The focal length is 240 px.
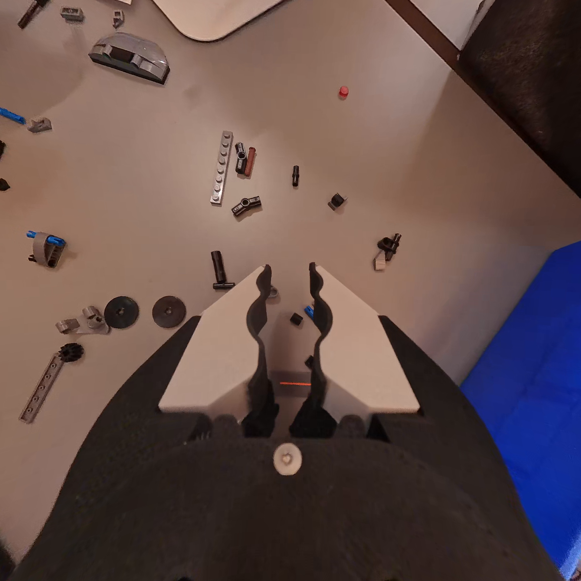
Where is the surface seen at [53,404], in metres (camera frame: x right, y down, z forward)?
(-0.169, 0.081, 0.174)

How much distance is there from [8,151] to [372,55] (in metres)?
0.323

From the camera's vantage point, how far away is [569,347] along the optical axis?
133mm

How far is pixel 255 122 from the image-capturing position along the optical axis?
0.695ft

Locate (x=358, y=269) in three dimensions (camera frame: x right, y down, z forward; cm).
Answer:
(5.5, -1.7, 19.8)

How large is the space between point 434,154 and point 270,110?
15.0 centimetres

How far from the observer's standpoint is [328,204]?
0.203m

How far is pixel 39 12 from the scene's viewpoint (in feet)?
0.709

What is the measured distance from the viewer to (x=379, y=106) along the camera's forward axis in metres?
0.219

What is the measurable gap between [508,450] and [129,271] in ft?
0.857

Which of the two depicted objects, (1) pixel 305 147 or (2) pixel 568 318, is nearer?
(2) pixel 568 318

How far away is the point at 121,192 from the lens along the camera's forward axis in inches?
7.79

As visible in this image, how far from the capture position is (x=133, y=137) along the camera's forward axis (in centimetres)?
20.5

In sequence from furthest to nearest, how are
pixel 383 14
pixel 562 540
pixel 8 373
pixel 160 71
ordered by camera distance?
1. pixel 383 14
2. pixel 160 71
3. pixel 8 373
4. pixel 562 540

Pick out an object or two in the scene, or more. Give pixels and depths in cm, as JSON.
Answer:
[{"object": "grey plate", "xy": [222, 168], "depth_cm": 19.9}]

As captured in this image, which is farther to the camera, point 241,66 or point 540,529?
point 241,66

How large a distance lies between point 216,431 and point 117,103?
0.911 ft

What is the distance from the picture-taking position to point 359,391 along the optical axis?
0.067 meters
